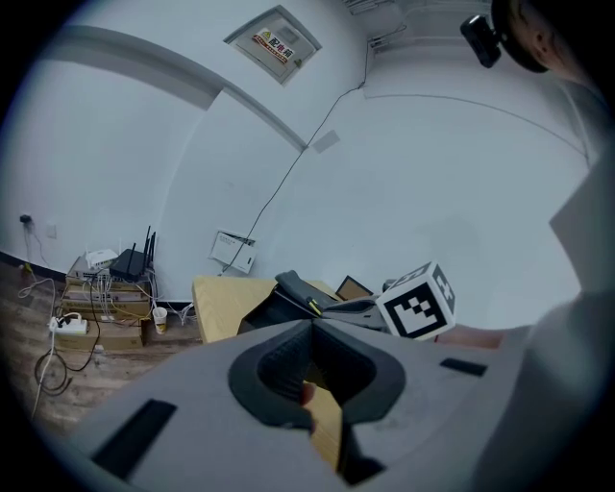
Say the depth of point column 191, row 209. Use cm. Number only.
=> 67.9
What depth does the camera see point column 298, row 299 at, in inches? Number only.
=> 13.2
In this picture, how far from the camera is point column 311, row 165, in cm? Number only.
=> 98.7
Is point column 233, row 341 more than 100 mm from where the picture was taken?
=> no
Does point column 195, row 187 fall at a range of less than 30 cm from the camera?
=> no
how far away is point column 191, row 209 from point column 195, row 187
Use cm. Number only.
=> 12.2
